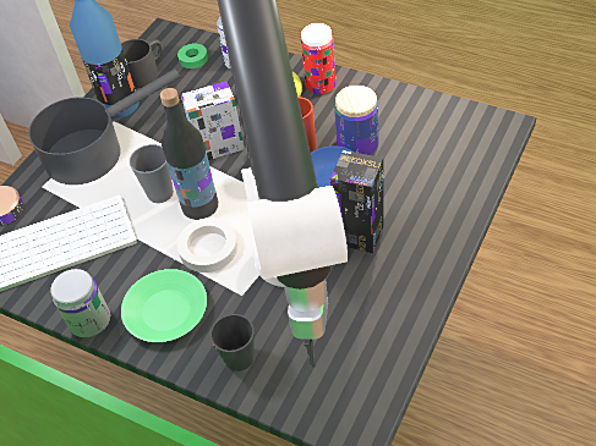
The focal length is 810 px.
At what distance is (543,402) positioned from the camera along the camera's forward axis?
218.8 centimetres

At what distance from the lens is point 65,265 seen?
1554 millimetres

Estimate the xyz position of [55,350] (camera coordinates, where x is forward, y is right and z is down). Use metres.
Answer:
(2.433, -0.730, 0.384)

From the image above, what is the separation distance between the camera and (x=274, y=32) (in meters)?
1.07

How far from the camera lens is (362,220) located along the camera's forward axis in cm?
145.3

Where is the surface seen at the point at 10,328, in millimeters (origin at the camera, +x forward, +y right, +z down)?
(2497, -889, 325)

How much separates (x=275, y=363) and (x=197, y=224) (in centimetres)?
34.0

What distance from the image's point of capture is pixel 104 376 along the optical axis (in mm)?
2359

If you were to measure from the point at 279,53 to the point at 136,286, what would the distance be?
61.4 centimetres

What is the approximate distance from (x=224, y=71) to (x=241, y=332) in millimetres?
743

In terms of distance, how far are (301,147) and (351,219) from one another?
44.0 centimetres

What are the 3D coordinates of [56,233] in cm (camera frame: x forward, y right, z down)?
(160.1, -47.7, 2.2)

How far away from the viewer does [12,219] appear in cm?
164.4

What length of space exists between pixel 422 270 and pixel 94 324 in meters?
0.60

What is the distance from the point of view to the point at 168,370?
140.1 centimetres

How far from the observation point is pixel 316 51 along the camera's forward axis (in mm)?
1711

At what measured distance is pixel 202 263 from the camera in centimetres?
151.1
